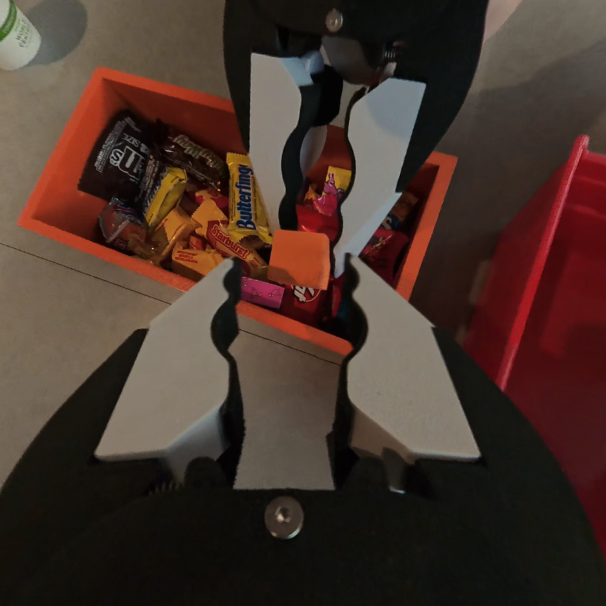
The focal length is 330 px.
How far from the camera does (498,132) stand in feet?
0.926

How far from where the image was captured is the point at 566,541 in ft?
0.176

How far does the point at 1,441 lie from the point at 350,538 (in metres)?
0.392

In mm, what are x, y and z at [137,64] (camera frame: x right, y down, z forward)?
(-180, -260, 339)

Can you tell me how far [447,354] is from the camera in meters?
0.086

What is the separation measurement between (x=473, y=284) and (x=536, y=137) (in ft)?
0.459

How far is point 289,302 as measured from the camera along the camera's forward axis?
23.3 cm

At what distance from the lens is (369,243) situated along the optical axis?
218 mm

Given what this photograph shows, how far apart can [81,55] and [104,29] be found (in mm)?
39

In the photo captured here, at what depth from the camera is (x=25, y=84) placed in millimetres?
354

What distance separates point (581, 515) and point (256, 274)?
22.4cm

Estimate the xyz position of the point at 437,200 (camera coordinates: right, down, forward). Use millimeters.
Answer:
(74, -57, 180)

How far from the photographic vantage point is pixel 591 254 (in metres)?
0.255

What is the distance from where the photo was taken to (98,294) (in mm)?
309

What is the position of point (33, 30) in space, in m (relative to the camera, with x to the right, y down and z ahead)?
(-0.307, -0.311, 0.349)

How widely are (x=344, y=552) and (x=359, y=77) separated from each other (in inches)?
6.54

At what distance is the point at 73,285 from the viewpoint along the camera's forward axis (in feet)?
1.029

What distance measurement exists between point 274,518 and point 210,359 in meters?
0.040
